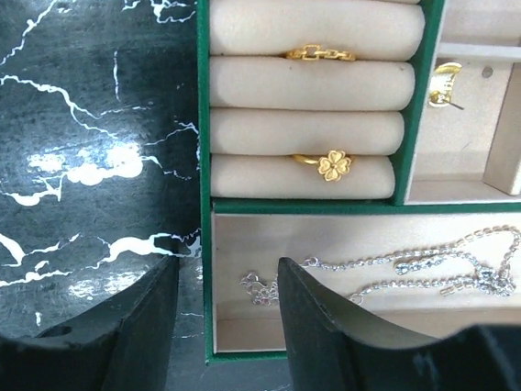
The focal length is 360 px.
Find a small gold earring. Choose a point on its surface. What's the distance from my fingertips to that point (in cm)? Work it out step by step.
Where the fingertips would meet: at (226, 263), depth ≈ 14.9 cm
Small gold earring: at (443, 84), depth ≈ 12.3 cm
Ahead = object depth - fingertip depth = 12.3 - 14.9 = -2.6 cm
Right of the fingertips ≈ 7.6 cm
Down from the fingertips ≈ -6.5 cm
Total distance = √(ahead² + right² + down²) = √((-2.6)² + 7.6² + (-6.5)²) = 10.3 cm
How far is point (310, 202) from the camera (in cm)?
12.4
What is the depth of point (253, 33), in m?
0.102
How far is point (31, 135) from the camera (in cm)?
12.9
